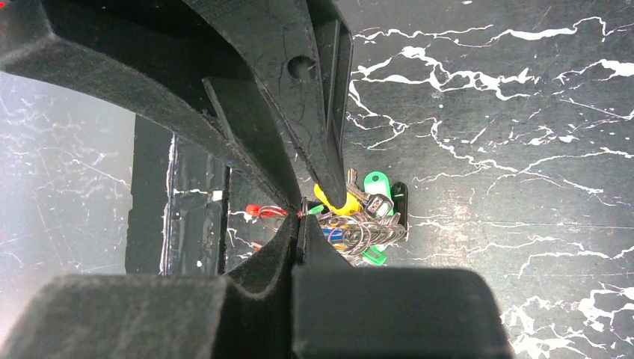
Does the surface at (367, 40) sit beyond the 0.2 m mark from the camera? yes
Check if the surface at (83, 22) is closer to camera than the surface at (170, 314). no
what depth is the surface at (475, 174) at approximately 0.276 m
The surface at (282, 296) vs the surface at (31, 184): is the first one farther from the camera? no
